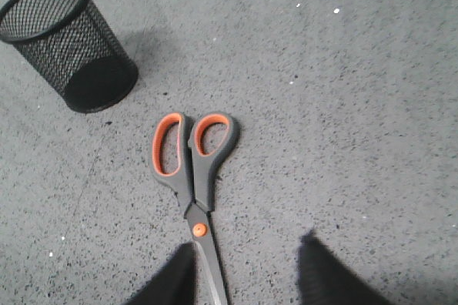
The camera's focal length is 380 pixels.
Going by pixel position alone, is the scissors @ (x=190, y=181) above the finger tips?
yes
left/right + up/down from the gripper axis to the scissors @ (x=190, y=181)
left 0.044 meters, down 0.045 meters
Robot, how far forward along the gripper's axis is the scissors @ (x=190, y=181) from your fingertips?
0.176 meters
